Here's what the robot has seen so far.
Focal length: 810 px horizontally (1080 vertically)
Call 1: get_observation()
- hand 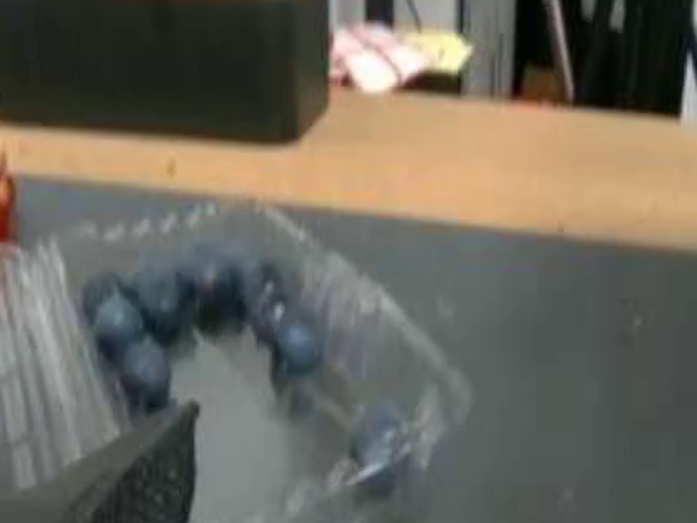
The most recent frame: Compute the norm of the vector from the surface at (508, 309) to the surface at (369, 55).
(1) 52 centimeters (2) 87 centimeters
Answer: (2) 87 centimeters
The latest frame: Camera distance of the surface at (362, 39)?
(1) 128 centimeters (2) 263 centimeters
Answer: (1) 128 centimeters
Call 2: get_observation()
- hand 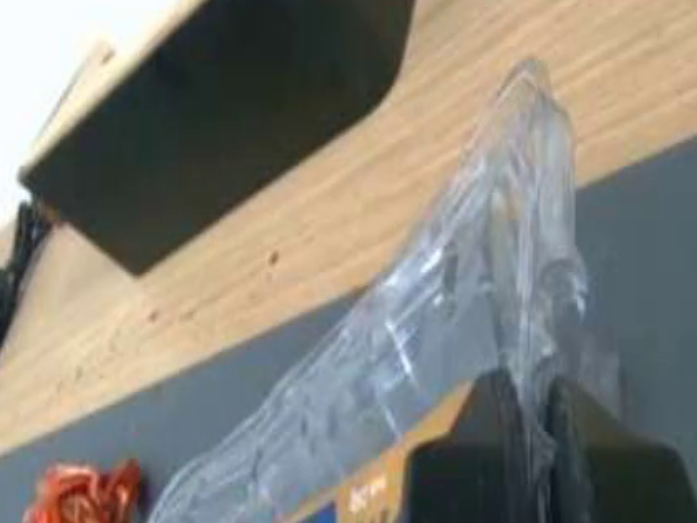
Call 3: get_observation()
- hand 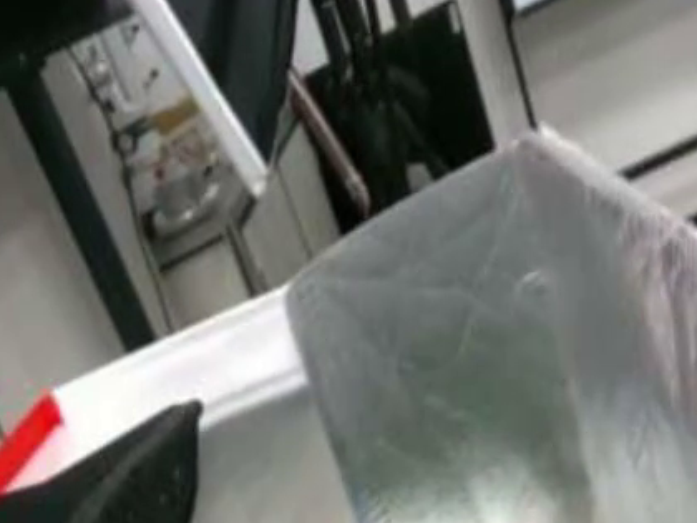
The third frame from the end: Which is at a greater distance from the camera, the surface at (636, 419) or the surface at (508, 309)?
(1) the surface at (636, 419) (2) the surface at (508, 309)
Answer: (2) the surface at (508, 309)
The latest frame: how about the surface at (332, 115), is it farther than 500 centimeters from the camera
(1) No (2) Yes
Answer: (1) No
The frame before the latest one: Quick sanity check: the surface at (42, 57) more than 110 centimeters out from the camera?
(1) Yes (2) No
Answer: (2) No
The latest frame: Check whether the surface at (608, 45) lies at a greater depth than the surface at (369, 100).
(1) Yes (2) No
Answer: (1) Yes
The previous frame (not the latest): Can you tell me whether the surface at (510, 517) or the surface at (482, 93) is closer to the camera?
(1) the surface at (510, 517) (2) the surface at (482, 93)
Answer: (1) the surface at (510, 517)
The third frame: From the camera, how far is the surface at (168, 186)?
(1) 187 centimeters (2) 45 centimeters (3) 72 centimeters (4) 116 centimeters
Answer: (1) 187 centimeters
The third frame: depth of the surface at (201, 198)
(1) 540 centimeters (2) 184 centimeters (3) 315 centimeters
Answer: (2) 184 centimeters
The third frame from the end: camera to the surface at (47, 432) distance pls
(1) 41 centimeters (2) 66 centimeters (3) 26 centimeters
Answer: (3) 26 centimeters
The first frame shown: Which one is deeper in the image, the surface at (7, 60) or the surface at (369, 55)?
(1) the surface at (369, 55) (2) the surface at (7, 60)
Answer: (1) the surface at (369, 55)
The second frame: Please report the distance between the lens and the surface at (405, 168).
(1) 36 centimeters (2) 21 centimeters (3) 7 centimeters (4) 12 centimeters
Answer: (1) 36 centimeters
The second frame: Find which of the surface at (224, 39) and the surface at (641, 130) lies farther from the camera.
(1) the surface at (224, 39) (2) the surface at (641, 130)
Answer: (1) the surface at (224, 39)
